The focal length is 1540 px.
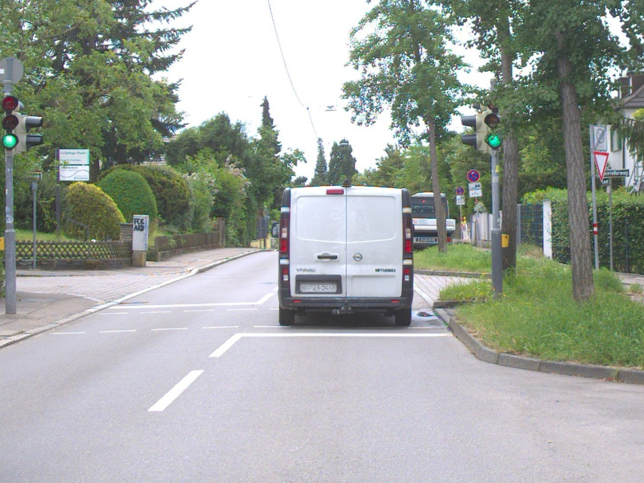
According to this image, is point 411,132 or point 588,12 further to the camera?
point 411,132

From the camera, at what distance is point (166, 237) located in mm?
49546

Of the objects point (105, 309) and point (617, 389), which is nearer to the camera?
point (617, 389)

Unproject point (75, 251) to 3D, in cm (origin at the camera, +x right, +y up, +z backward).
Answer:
(-644, -26, -4052)

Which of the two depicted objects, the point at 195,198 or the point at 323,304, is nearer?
the point at 323,304

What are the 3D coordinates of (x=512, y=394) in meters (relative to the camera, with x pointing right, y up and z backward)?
(1.61, -1.28, -13.04)

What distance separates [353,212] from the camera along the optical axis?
66.5ft

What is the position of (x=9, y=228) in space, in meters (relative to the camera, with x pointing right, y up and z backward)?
(-5.37, 0.23, -26.69)

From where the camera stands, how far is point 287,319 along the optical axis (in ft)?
75.5

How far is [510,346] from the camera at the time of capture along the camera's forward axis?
15.7 metres

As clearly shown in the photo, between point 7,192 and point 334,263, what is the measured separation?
27.2 feet

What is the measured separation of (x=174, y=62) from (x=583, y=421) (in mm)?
59009

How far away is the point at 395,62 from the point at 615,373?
30989 mm

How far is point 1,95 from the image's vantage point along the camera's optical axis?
2795 cm

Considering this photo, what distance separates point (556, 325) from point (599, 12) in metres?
3.45

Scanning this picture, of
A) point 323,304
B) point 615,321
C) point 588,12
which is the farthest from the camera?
point 323,304

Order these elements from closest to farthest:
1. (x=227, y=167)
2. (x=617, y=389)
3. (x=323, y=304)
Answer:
(x=617, y=389)
(x=323, y=304)
(x=227, y=167)

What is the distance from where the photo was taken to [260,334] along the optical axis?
66.0 feet

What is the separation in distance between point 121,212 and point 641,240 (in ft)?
55.1

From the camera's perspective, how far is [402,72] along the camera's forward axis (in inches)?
1662

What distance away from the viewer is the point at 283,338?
19311 mm

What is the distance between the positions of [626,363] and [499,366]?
154cm

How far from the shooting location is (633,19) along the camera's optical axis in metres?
17.5
